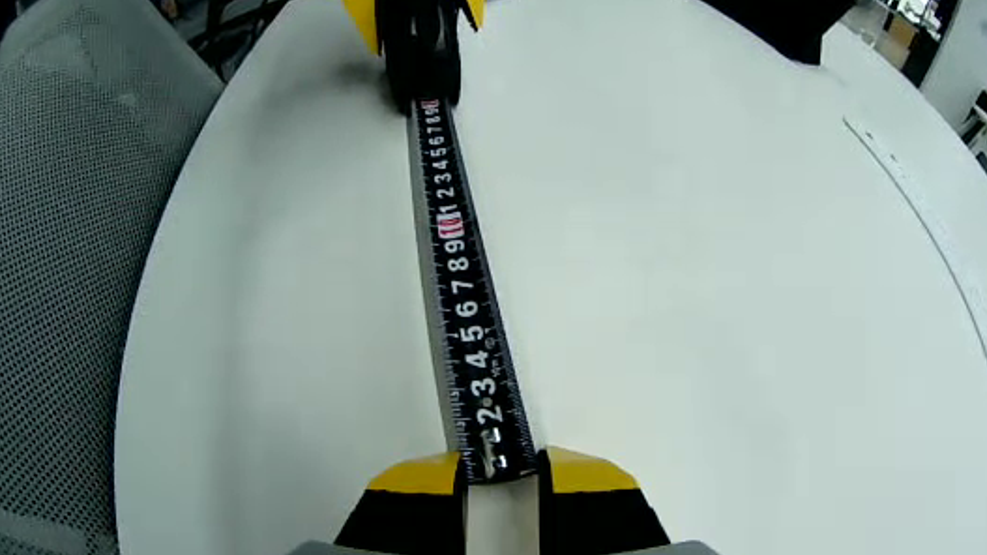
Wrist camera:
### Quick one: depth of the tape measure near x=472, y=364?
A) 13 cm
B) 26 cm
A

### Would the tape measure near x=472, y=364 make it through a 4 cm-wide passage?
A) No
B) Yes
B

